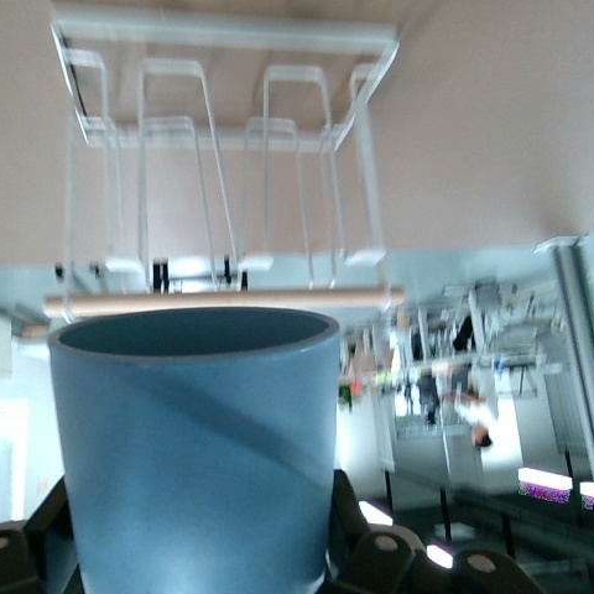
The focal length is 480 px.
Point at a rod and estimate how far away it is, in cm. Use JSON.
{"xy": [209, 297], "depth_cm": 32.7}
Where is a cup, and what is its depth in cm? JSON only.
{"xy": [197, 446], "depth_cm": 9.6}
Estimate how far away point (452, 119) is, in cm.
42.9
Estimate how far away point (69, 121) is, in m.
0.392
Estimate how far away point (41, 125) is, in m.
0.397
